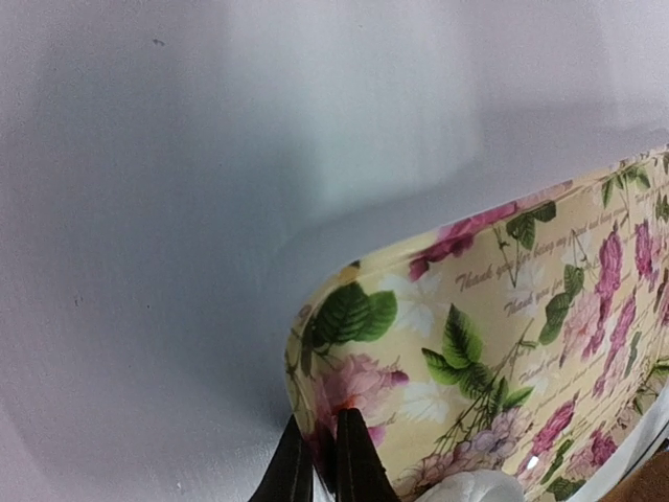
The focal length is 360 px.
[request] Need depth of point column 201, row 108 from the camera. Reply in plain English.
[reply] Approximately 7.5 centimetres.
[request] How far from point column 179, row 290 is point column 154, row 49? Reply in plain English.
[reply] Somewhere around 5.8 centimetres.
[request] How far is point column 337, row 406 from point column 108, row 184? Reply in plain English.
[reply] About 8.3 centimetres.
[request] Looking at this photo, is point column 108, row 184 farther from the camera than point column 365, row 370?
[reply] No
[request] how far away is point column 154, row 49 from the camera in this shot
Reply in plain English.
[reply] Its depth is about 6.8 centimetres.
